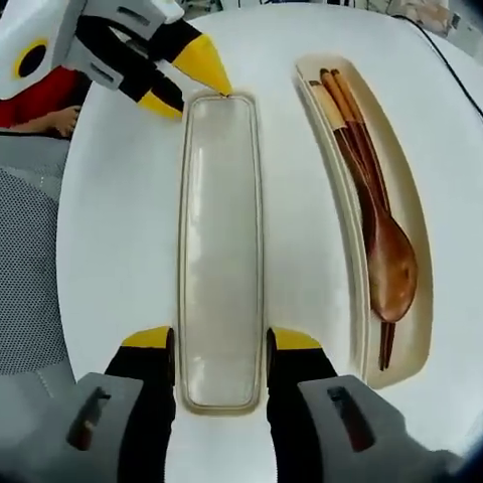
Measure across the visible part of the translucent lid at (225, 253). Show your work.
Physical span ~ 5.5 cm
Endpoints: (179, 253), (263, 253)
Apparent span = 263 - 179 = 84 px
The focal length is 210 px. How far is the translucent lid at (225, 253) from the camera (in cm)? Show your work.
Depth = focal length * physical span / apparent span = 210 * 5.5 / 84 = 13.8 cm
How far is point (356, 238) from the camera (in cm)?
9.5
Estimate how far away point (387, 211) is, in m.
0.097
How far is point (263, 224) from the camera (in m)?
0.129
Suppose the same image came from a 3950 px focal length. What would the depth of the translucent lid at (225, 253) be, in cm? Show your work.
Depth = focal length * physical span / apparent span = 3950 * 5.5 / 84 = 258.6 cm
